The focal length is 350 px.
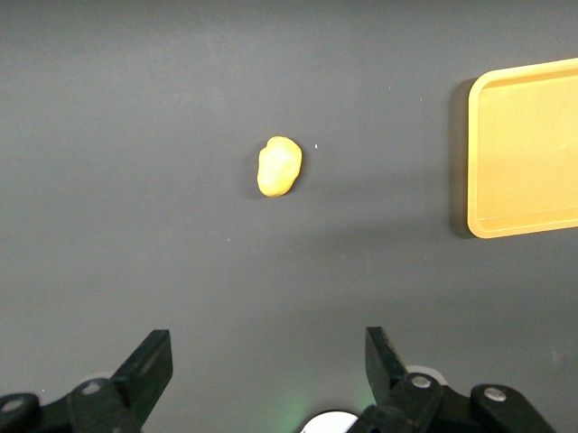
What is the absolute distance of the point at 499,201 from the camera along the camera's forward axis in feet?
1.934

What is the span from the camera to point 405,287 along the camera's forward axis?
64.5cm

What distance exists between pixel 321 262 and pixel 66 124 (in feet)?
1.571

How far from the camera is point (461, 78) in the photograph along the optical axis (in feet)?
1.760

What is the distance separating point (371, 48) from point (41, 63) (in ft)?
1.647

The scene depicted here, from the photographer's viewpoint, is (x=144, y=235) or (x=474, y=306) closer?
(x=144, y=235)

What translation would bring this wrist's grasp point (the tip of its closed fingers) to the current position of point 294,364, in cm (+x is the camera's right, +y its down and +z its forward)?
(1.6, 22.6, 53.1)

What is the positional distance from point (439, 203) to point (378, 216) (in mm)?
105

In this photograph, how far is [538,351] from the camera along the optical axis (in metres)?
0.689

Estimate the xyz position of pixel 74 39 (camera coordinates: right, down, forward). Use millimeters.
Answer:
(-325, -271, 518)

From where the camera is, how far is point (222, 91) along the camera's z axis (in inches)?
21.35

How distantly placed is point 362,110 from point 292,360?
19.12 inches

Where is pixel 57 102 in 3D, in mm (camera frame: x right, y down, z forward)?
(-368, -186, 545)

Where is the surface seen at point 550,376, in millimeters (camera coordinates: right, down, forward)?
(526, 318, 707)

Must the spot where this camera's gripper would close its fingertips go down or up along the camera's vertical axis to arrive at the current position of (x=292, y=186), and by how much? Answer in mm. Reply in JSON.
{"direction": "up", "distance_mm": 120}

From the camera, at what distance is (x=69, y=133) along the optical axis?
55.9 centimetres

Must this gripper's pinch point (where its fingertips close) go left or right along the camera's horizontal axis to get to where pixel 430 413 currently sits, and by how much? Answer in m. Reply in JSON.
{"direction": "right", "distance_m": 0.048}

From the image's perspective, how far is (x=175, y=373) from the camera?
0.702 m

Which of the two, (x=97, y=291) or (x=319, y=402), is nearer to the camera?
(x=97, y=291)

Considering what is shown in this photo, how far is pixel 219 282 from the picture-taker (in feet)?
2.102

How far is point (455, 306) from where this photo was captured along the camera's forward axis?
0.658 metres

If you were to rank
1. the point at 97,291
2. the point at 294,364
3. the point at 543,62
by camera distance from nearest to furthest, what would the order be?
the point at 543,62 → the point at 97,291 → the point at 294,364

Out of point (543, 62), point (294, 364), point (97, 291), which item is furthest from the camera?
point (294, 364)

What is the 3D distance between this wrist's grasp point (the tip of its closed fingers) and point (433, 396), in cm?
8.4

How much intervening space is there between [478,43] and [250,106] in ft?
1.172

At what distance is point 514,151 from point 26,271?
87.1 centimetres

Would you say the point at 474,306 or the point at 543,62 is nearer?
the point at 543,62
